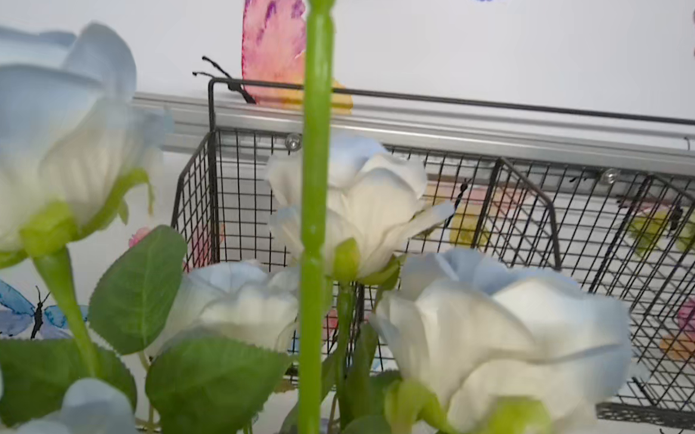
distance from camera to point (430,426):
0.122 meters
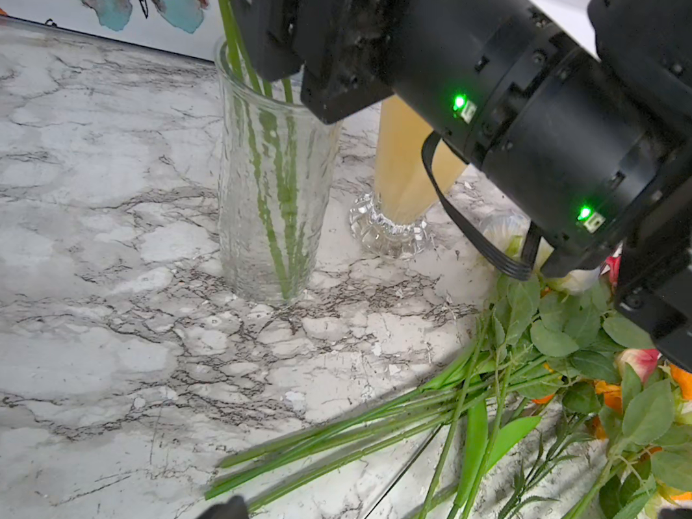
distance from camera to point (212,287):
0.413 meters
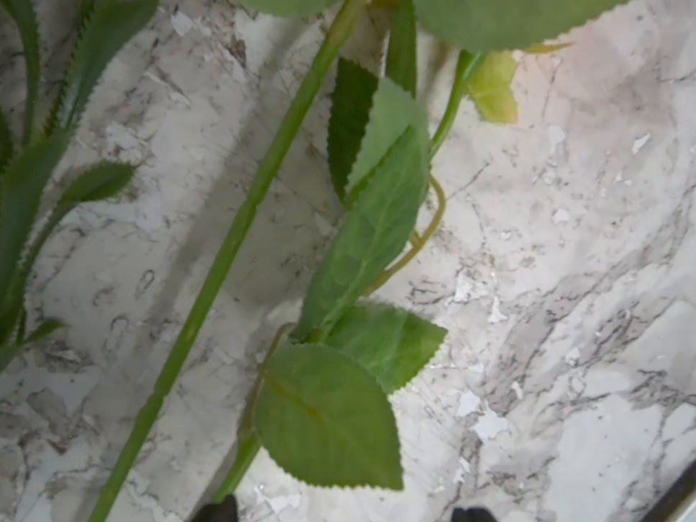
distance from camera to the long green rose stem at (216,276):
0.147 meters
